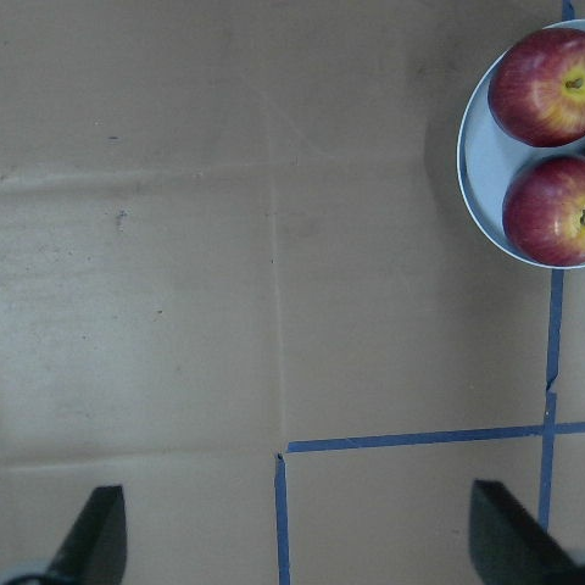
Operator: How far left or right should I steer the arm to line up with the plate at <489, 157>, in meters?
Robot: Approximately 0.17m right.
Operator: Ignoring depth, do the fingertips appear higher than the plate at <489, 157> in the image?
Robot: No.
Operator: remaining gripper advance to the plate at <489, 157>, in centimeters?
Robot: 29cm in the pointing direction.
